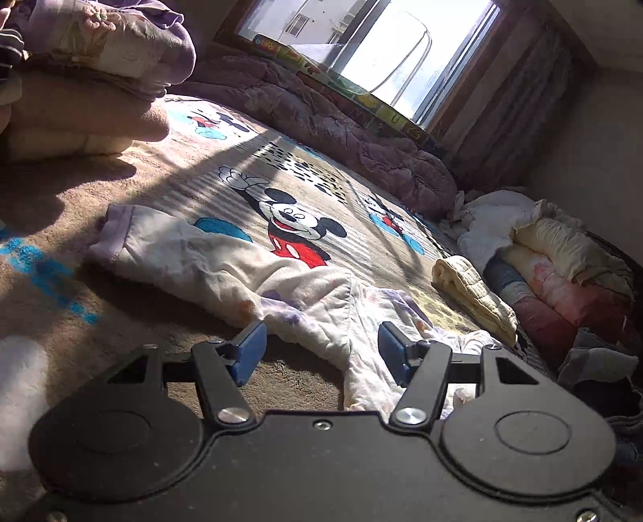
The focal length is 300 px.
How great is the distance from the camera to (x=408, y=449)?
5.1 centimetres

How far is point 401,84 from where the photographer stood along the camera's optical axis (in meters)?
1.540

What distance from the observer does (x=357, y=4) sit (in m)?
1.340

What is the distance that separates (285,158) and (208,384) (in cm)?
82.5

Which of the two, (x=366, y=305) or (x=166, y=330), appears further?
(x=366, y=305)

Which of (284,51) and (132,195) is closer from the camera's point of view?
(132,195)

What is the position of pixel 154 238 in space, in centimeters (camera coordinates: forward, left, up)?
(20.5, 13.0, 1.5)

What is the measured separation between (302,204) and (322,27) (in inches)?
60.98

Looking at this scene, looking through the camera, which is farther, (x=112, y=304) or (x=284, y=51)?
(x=284, y=51)

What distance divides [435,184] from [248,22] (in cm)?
147.6

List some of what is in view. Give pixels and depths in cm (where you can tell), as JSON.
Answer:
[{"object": "Mickey Mouse blanket", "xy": [297, 161]}, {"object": "crumpled purple quilt", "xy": [342, 129], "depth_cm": 140.8}]

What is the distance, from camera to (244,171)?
0.536 metres

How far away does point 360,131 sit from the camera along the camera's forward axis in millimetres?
1509

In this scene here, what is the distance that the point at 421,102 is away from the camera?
1647 mm

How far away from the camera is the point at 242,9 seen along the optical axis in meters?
1.276

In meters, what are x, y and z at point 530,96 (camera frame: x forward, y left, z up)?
(1.433, -1.393, 1.085)

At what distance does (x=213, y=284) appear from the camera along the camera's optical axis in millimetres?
205

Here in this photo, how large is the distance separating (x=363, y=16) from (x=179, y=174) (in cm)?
176.4
